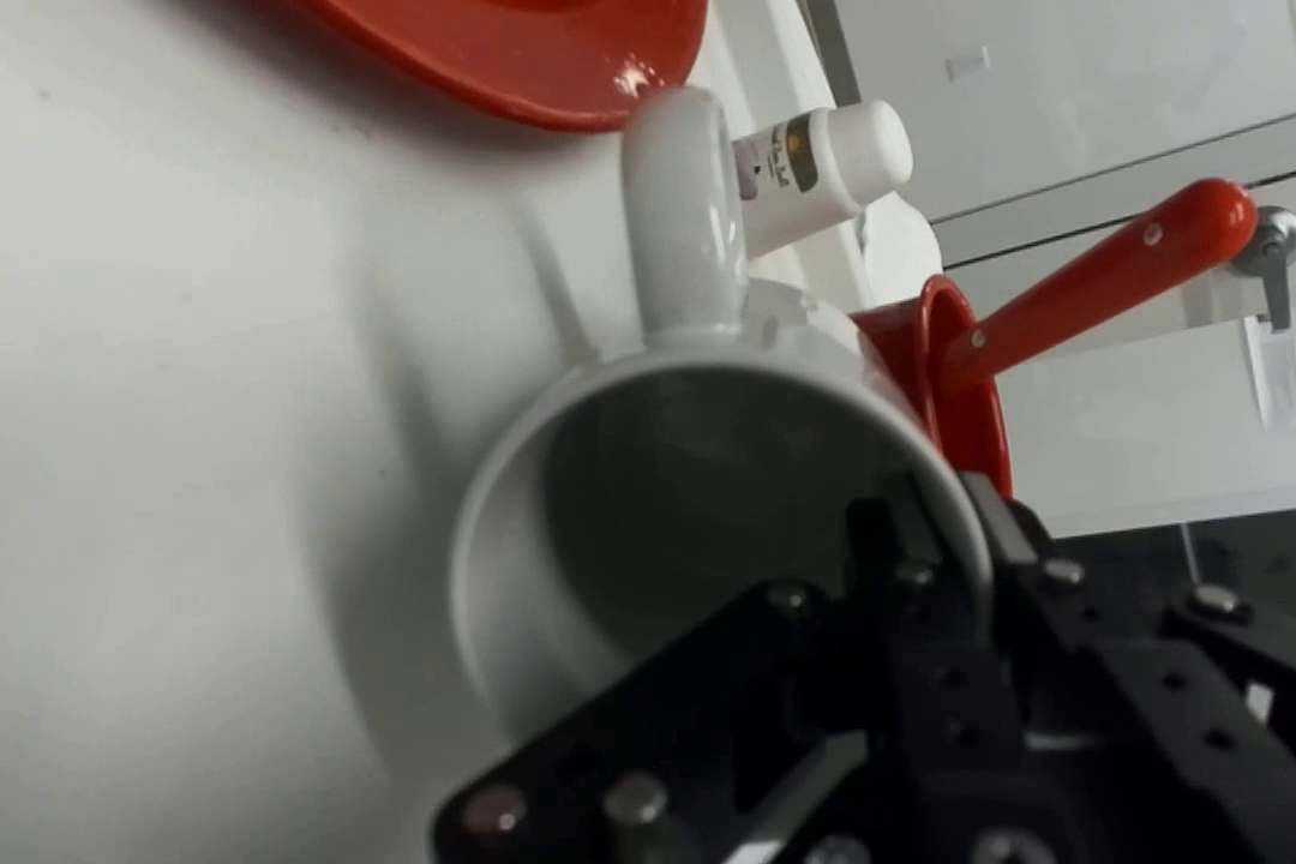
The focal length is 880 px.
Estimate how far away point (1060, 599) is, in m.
0.123
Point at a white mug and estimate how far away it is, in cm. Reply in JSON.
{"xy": [669, 481], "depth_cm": 19.7}
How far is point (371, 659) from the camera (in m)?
0.152
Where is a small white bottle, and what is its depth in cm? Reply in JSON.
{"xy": [823, 163], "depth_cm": 27.4}
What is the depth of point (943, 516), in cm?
13.8
